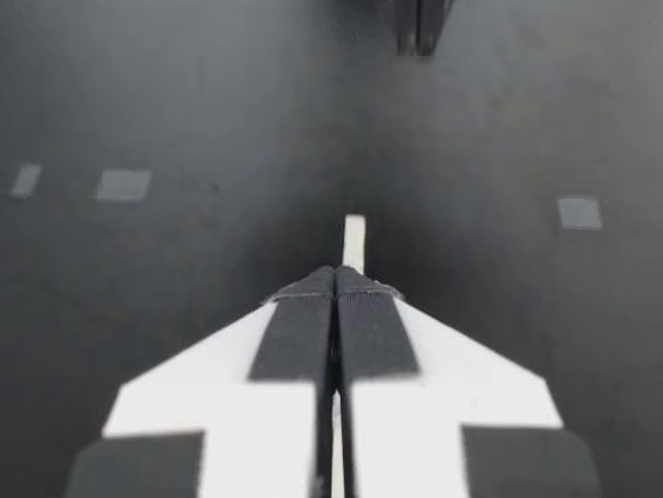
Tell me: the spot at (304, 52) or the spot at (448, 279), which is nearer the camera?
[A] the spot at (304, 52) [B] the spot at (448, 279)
B
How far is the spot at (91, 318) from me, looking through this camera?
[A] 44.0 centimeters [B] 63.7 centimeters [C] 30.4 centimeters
C
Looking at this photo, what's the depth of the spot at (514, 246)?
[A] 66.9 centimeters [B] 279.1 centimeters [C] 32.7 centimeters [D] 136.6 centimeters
C
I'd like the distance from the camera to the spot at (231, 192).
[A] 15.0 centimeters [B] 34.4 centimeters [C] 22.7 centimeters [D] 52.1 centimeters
B
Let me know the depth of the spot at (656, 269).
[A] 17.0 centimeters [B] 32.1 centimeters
B
